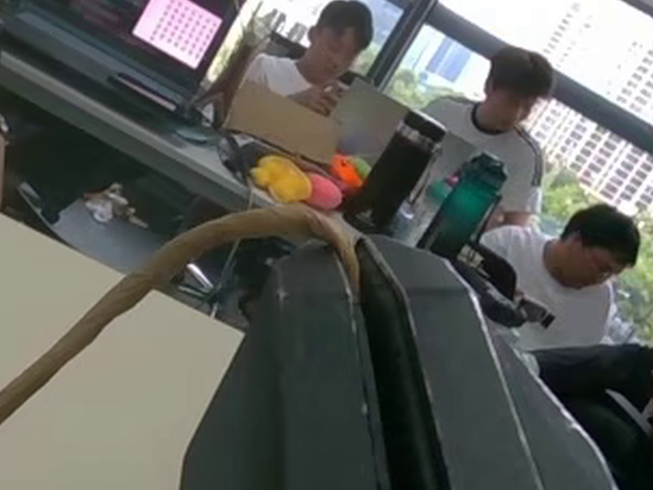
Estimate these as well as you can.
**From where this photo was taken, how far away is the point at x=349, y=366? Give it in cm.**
6.8 centimetres.

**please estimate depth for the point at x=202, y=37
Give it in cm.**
136.2 centimetres.

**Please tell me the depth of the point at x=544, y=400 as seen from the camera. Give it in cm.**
7.2 centimetres.

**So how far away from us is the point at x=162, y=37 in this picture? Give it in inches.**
52.8 inches.

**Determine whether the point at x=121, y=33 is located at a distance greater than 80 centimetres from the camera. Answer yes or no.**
Yes.

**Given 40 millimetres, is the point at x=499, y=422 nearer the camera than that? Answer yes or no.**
No.

